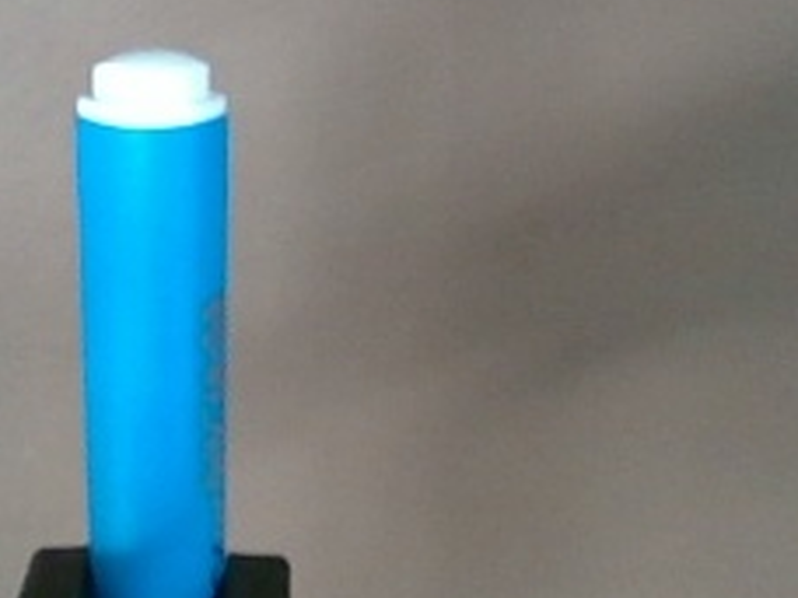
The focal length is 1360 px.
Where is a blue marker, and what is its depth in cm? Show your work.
Position in the image: (152, 421)
Edge pixels: (89, 515), (222, 515)
Span in the image = 222 - 89 = 133 px
True span ~ 1.4 cm
Depth = focal length * true span / span in the image = 1360 * 1.4 / 133 = 14.3 cm
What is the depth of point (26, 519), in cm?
26.0
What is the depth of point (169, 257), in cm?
13.1
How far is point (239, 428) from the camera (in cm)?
25.5
